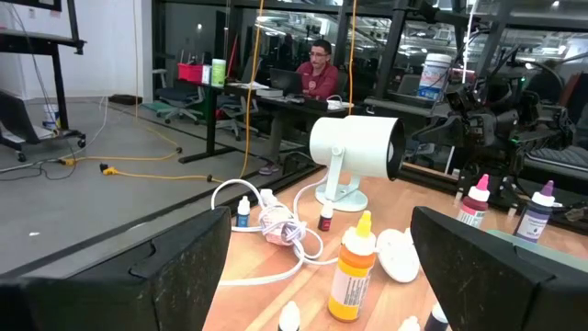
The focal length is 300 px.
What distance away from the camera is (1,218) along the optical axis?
174.8 centimetres

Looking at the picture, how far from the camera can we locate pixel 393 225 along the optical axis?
0.524m

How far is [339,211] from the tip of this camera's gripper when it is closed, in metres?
0.441

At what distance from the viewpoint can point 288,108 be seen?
2.284 m

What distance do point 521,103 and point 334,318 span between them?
55.8cm

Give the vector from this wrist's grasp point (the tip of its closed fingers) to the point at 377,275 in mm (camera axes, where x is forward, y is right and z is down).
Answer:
(275, 94, 118)

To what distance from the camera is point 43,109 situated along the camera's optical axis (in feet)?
10.923

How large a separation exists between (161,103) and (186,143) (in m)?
1.491

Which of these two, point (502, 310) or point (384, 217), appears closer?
point (502, 310)

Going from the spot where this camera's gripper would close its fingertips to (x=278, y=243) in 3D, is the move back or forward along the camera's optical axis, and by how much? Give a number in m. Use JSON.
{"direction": "forward", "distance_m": 0.286}

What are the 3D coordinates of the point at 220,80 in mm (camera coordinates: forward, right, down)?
(2312, -589, -693)

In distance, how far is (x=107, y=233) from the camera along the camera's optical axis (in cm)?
174.5

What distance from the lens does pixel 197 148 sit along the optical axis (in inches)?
131.10

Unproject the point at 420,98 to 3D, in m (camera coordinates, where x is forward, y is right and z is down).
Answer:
(1.187, 0.495, -0.283)

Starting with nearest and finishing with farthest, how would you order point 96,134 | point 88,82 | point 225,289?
point 225,289 < point 96,134 < point 88,82

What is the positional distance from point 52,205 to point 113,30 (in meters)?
3.008

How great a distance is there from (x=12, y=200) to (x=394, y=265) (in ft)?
8.287

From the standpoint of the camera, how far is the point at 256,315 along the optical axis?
29.5cm

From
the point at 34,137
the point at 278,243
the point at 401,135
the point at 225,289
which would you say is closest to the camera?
the point at 225,289

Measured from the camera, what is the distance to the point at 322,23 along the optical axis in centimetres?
317.8

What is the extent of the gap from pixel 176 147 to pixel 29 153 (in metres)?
1.247

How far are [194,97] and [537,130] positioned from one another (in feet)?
13.692

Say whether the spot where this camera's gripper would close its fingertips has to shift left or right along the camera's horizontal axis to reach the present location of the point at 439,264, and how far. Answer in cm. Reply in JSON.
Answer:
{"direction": "right", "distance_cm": 3.3}

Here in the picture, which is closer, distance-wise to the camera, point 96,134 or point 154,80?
point 96,134

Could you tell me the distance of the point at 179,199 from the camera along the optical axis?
7.444 feet

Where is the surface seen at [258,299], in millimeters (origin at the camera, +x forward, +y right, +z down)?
(317, -41, 139)
